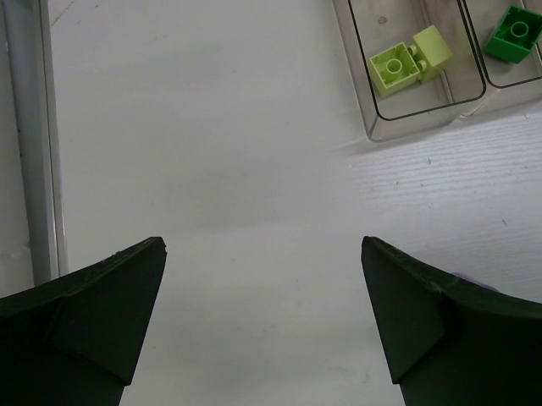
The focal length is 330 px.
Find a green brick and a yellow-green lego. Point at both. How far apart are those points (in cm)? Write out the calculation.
Green brick: pixel (514, 38), depth ≈ 26.7 cm
Yellow-green lego: pixel (429, 50), depth ≈ 26.7 cm
Gap across the image ≈ 6.9 cm
Depth gap = 26.7 - 26.7 = 0.0 cm
Total distance = √(gap across the image² + depth gap²) = √(6.9² + 0.0²) = 6.9 cm
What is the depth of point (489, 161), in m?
0.281
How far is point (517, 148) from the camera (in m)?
0.279
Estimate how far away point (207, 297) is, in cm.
31.2
